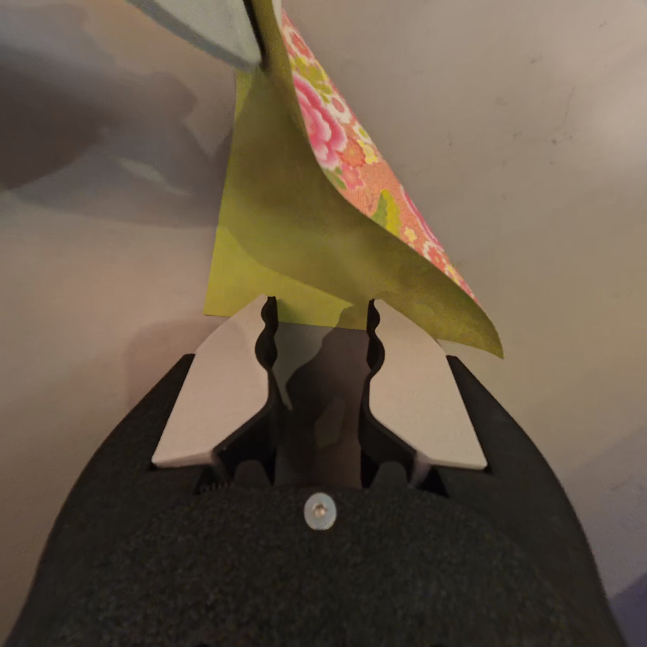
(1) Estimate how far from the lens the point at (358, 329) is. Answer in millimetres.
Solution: 144
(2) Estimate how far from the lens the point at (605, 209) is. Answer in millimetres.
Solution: 157
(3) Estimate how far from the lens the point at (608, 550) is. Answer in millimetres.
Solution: 131
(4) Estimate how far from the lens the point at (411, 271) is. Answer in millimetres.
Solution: 145
